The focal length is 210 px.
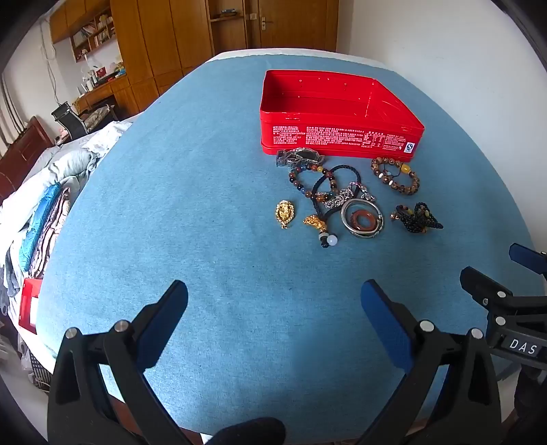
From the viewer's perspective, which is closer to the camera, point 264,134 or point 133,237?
point 133,237

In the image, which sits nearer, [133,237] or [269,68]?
[133,237]

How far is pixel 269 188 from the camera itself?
9.65 inches

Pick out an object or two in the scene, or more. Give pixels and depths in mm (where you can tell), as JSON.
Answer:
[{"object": "red-brown ring", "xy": [362, 218]}, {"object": "open red tin", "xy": [337, 137], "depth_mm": 255}, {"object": "table", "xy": [191, 192], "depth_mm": 246}, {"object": "gold brooch", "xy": [284, 213], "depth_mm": 220}, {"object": "black bead strand", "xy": [418, 218]}, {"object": "watch", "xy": [301, 156], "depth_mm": 261}]

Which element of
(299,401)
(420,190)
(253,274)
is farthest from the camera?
(420,190)

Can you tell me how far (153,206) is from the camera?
237mm

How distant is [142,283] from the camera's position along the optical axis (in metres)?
0.18

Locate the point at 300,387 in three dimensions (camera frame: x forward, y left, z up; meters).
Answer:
(0.129, -0.020, -0.126)

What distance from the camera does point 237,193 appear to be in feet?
0.80

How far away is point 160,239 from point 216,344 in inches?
5.07

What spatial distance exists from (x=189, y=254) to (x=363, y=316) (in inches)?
6.87

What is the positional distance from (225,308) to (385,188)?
23.5 cm

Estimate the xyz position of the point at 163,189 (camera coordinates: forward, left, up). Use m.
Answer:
(0.252, 0.149, 0.049)

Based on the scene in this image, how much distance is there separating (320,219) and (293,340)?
0.400ft

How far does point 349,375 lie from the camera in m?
0.13

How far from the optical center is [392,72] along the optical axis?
715mm

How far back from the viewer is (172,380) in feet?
0.42

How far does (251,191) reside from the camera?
24.3 centimetres
